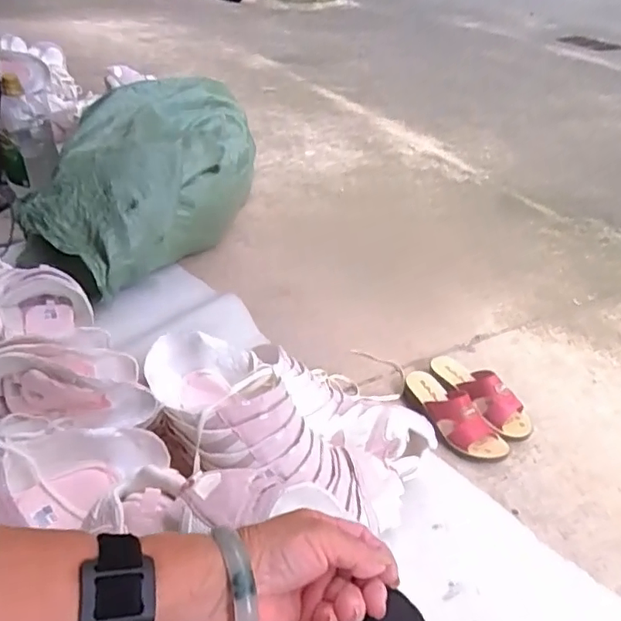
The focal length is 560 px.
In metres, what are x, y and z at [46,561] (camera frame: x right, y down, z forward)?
(-0.129, 0.123, 0.273)

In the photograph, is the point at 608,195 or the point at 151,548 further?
the point at 608,195

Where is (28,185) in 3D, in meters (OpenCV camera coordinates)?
(-0.790, -0.350, 1.563)

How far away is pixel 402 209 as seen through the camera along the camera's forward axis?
5.699 ft

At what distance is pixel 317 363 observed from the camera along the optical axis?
3.815ft

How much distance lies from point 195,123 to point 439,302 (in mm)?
814

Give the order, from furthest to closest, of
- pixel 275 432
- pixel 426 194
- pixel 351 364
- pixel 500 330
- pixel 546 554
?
pixel 426 194 > pixel 500 330 > pixel 351 364 > pixel 546 554 > pixel 275 432

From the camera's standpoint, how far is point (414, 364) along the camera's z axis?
3.837 feet

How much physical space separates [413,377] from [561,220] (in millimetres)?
1012

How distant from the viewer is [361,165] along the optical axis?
2.013 meters

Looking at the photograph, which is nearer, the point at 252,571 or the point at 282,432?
the point at 252,571

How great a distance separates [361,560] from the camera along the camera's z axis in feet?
1.134

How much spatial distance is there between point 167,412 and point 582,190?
168.9 centimetres

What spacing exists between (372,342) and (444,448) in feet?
0.965

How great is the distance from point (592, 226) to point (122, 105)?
1.443 m

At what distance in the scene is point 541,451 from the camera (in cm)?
100.5

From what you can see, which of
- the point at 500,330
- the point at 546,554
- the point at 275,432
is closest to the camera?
the point at 275,432

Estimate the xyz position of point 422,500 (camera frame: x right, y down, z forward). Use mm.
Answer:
(176, 299, 880)

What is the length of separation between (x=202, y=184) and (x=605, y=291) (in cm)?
108.0

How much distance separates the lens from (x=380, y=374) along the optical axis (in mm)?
1142

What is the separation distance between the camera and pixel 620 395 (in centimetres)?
114.8

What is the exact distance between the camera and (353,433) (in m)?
0.851
